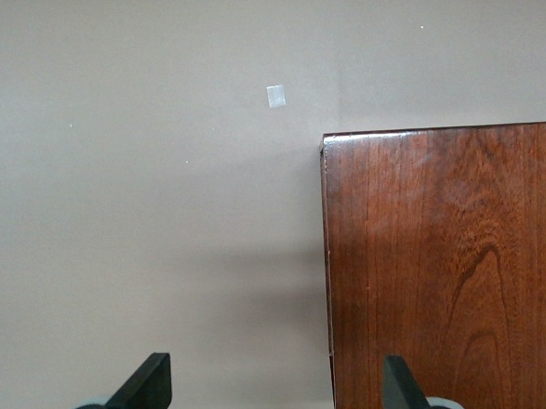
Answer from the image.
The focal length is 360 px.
Estimate depth: the small pale scrap.
A. 525 millimeters
B. 800 millimeters
A
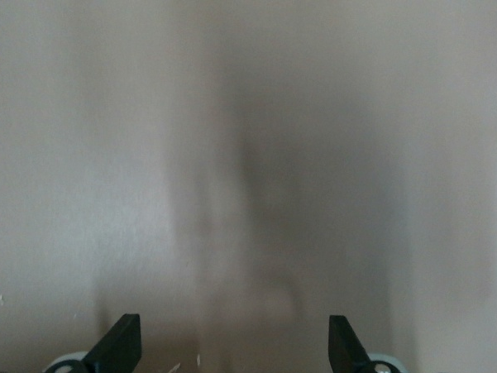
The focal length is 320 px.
Estimate depth: the small pale scrap at (176, 367).
A. 555 millimeters
B. 396 millimeters
C. 779 millimeters
D. 282 millimeters
D
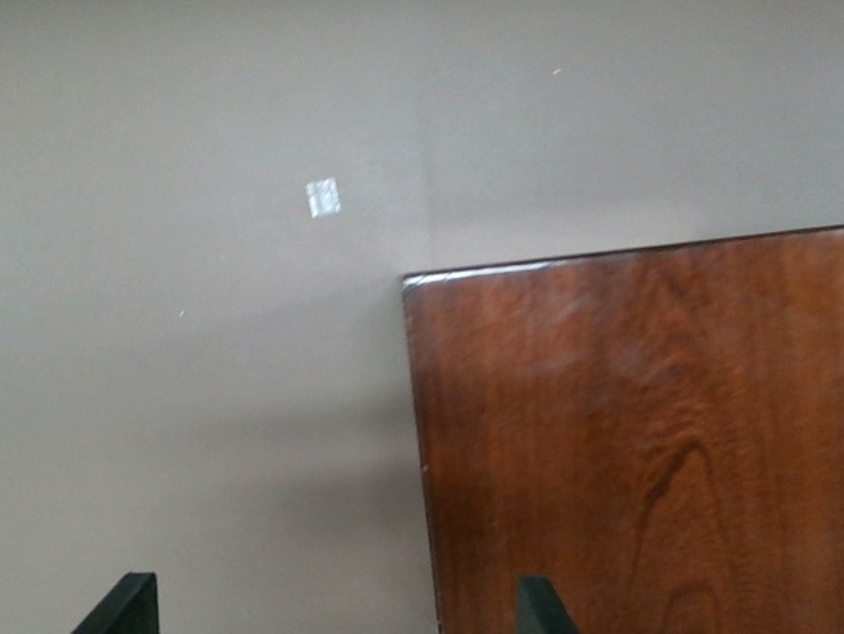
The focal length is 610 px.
Estimate depth: the small pale scrap.
A. 1043 millimeters
B. 537 millimeters
C. 276 millimeters
D. 142 millimeters
B
